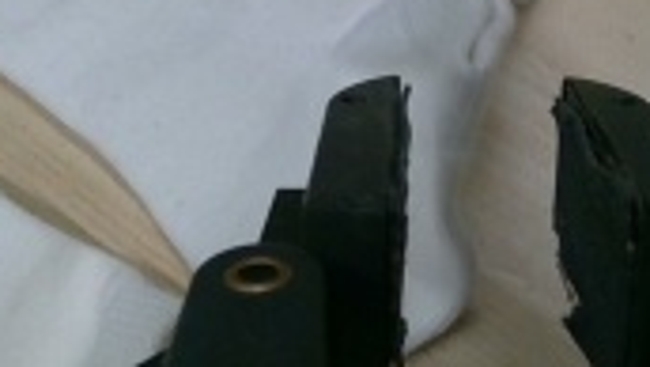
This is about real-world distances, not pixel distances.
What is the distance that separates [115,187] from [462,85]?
0.212 feet

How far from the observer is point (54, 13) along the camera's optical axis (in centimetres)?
16.8

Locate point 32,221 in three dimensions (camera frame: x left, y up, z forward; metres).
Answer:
(0.050, -0.006, 0.149)

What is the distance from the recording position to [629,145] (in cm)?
7.8

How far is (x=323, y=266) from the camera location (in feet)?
0.249

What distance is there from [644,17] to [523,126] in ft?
0.116

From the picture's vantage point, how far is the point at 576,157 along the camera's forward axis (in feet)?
0.282

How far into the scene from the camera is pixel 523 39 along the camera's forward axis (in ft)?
0.492

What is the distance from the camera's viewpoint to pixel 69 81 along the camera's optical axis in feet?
0.526

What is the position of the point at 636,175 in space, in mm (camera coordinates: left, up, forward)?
(-29, 1, 74)

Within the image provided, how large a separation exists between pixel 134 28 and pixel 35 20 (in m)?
0.021

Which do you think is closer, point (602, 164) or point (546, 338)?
point (602, 164)

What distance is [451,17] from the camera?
139mm

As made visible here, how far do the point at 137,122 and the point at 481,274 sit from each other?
0.066m

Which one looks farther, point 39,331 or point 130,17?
point 130,17

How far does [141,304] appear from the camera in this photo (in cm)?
13.6

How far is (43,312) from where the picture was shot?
0.467 feet

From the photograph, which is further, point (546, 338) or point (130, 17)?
point (130, 17)

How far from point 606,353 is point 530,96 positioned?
0.073 m

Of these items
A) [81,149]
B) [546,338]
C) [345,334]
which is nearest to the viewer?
[345,334]

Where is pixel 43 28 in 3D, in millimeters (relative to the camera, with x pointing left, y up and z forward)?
(55, 31, 167)

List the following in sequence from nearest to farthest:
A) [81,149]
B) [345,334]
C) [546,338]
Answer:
[345,334] < [546,338] < [81,149]

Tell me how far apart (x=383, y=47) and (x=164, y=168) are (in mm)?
43
